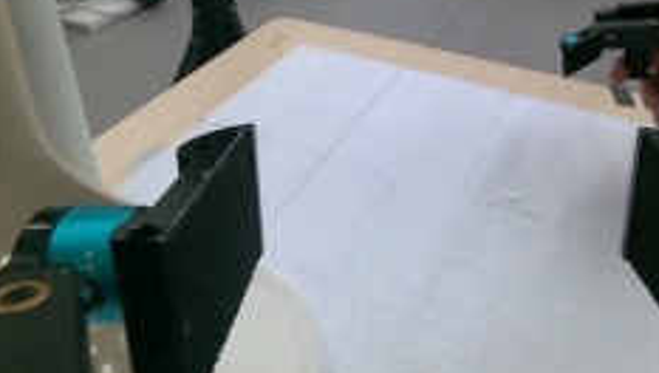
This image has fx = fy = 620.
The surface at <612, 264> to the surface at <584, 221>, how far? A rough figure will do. 2 inches
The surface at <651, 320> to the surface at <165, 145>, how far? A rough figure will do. 16 inches
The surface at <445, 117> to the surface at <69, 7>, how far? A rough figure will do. 84 inches
